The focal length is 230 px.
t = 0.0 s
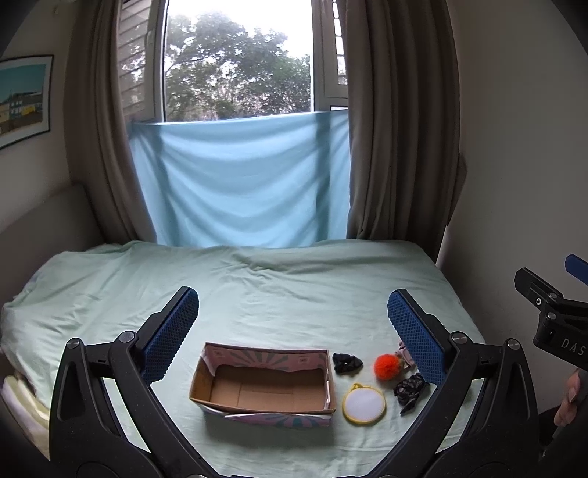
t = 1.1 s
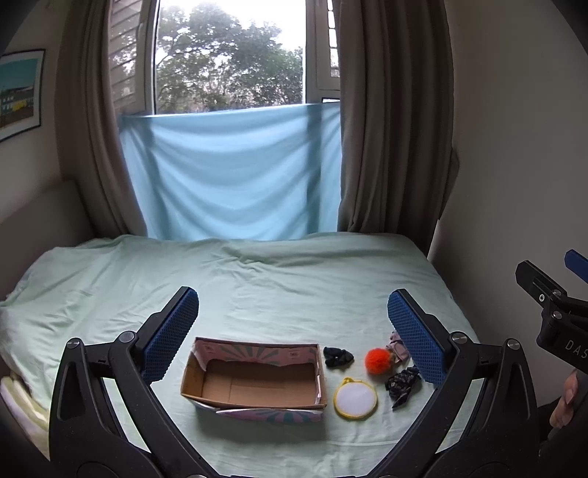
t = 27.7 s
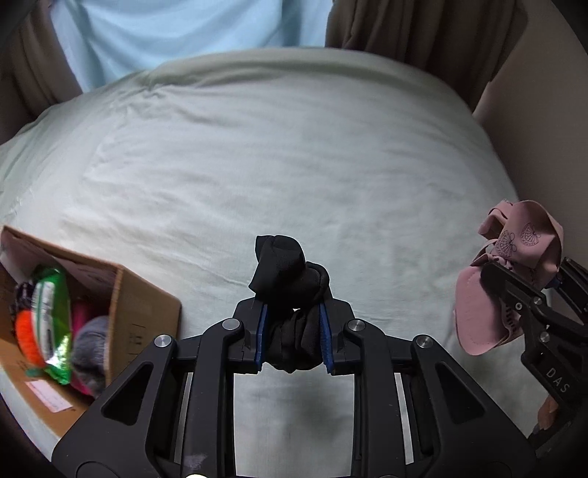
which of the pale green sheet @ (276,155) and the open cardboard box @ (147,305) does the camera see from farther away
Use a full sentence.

In terms of distance to the camera, between the pale green sheet @ (276,155) and the open cardboard box @ (147,305) the larger belongs to the pale green sheet.

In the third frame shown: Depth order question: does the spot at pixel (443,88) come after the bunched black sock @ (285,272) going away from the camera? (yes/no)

yes

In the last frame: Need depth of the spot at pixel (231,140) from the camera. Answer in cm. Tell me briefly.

The spot at pixel (231,140) sits 29.3 cm from the camera.

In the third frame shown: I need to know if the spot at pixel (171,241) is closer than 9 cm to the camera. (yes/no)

no

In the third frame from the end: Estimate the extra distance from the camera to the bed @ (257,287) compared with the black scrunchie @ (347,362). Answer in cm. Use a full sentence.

The distance from the camera to the bed @ (257,287) exceeds that to the black scrunchie @ (347,362) by 31.7 cm.

